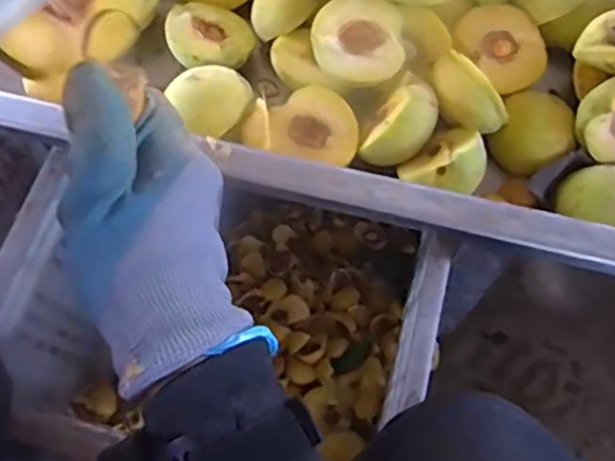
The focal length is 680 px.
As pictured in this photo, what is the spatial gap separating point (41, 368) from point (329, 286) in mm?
303

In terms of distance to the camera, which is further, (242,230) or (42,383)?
(242,230)

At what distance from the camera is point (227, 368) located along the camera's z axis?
0.29m

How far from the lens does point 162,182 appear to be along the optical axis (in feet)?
0.96

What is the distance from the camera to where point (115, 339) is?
0.28 meters

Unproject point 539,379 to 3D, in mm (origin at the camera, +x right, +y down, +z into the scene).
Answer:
(267, 170, 803)

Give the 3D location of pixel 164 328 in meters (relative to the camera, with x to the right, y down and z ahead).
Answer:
(-0.059, 0.040, 0.286)

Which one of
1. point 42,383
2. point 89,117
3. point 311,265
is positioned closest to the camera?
point 89,117

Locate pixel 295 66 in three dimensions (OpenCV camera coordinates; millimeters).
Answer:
(-7, -105, 431)

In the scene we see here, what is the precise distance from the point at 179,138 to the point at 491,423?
203 mm

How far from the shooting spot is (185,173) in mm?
301

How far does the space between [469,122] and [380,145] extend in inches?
2.25

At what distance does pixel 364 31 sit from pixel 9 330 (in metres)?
0.39

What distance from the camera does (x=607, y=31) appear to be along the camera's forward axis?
1.264ft

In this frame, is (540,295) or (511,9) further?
(540,295)

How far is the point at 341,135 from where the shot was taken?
16.52 inches

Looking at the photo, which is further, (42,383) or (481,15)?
(42,383)

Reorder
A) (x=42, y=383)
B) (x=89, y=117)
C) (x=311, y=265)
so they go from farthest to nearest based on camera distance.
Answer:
(x=311, y=265) > (x=42, y=383) > (x=89, y=117)

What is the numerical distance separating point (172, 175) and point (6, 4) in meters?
0.09

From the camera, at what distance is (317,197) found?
0.38 metres

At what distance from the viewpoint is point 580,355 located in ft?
2.65

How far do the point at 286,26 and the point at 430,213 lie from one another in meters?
0.16

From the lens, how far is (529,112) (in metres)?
0.42
